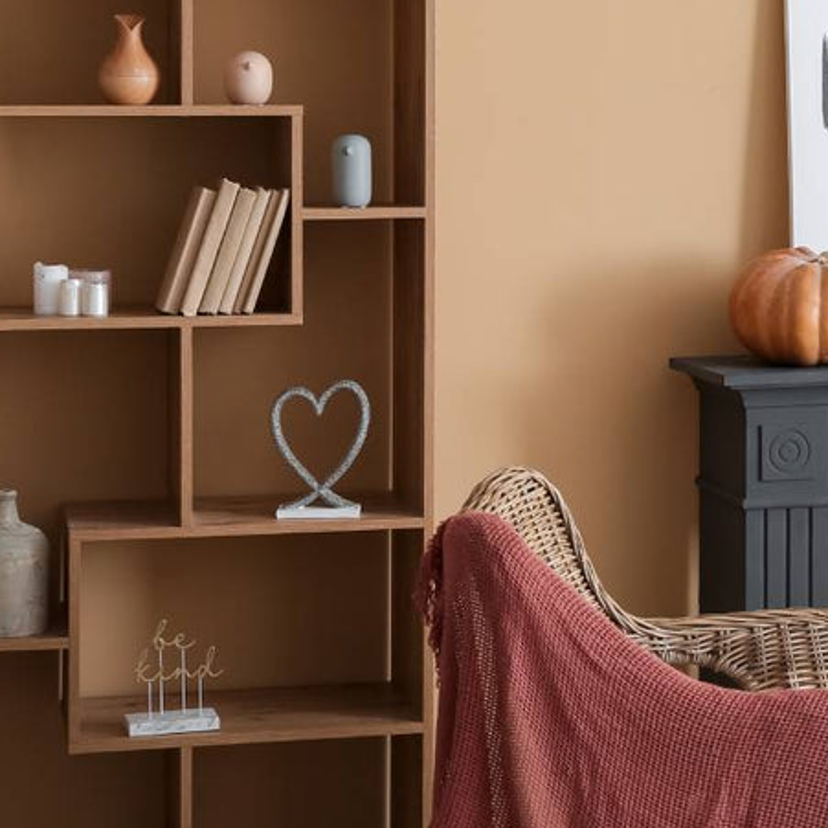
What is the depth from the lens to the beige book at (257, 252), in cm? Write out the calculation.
Opposite edges: (281, 189), (240, 314)
Real span across the line of sight ≈ 21.9 cm
Apparent span = √((281 − 240)² + (314 − 189)²) = 132 px
Focal length ≈ 1970 px
Depth = focal length × real span ÷ apparent span = 1970 × 21.9 ÷ 132 = 326.8 cm
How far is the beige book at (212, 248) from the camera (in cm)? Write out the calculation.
Opposite edges: (231, 180), (185, 316)
Real span across the line of sight ≈ 23.5 cm
Apparent span = √((231 − 185)² + (316 − 180)²) = 144 px
Depth = focal length × real span ÷ apparent span = 1970 × 23.5 ÷ 144 = 321.5 cm
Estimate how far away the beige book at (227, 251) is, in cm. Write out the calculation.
Opposite edges: (249, 189), (207, 314)
Real span across the line of sight ≈ 21.8 cm
Apparent span = √((249 − 207)² + (314 − 189)²) = 132 px
Depth = focal length × real span ÷ apparent span = 1970 × 21.8 ÷ 132 = 325.3 cm
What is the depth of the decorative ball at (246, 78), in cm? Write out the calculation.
Opposite edges: (249, 50), (249, 106)
Real span across the line of sight ≈ 9.3 cm
Apparent span = 106 − 50 = 56 px
Depth = focal length × real span ÷ apparent span = 1970 × 9.3 ÷ 56 = 327.2 cm
